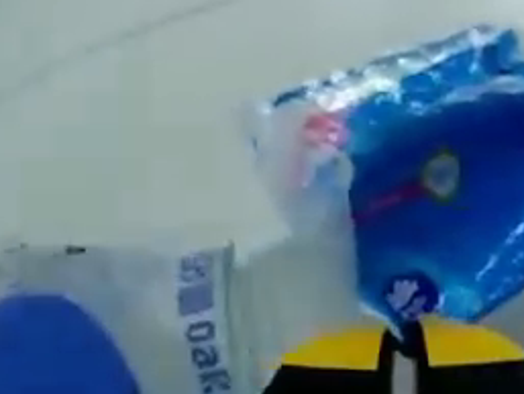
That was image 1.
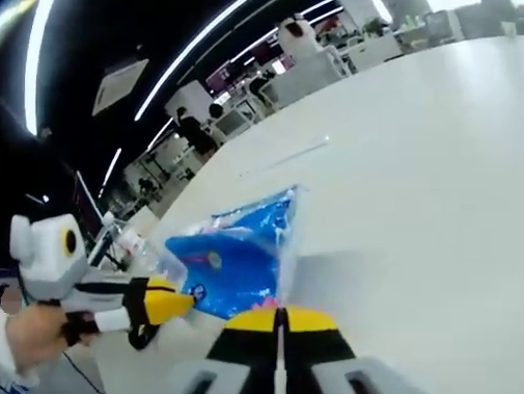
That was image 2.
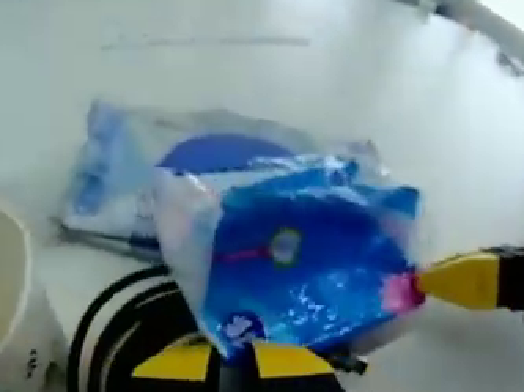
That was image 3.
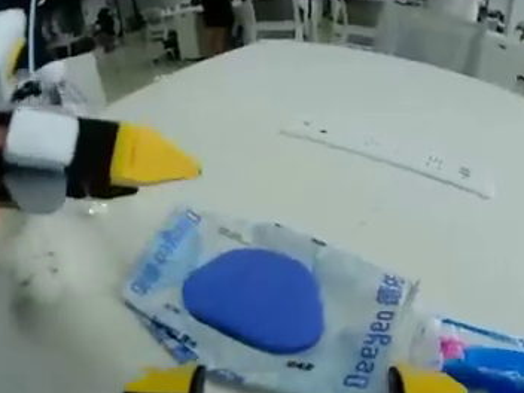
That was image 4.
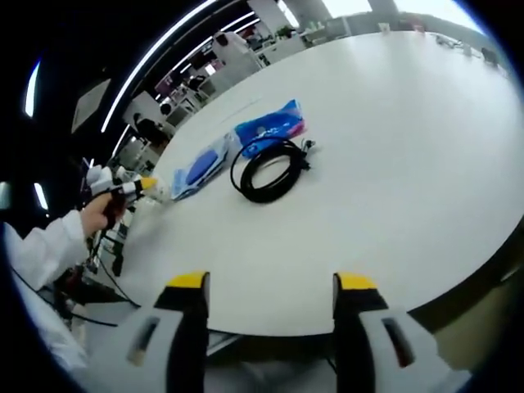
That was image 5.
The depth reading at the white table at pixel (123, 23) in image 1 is 0.359 metres.
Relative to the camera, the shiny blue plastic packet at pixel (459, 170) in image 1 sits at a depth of 0.133 metres.
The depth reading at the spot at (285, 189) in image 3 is 0.140 metres.
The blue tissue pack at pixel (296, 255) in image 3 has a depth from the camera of 0.144 metres.
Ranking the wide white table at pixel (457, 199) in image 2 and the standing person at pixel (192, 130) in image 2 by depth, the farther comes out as the standing person.
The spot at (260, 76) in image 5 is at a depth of 0.713 metres.
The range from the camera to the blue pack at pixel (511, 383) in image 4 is 0.118 metres.
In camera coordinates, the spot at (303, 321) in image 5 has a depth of 0.126 metres.
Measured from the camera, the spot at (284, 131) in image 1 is 0.140 metres away.
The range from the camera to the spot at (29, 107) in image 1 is 0.302 metres.
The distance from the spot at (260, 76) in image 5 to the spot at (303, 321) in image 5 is 0.945 metres.
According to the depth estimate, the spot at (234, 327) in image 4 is 0.197 metres from the camera.
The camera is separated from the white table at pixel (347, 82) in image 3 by 0.378 metres.
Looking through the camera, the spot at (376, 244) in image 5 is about 0.130 metres away.
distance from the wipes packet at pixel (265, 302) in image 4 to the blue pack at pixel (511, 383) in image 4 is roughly 0.177 metres
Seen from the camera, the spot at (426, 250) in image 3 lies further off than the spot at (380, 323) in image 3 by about 0.069 metres.
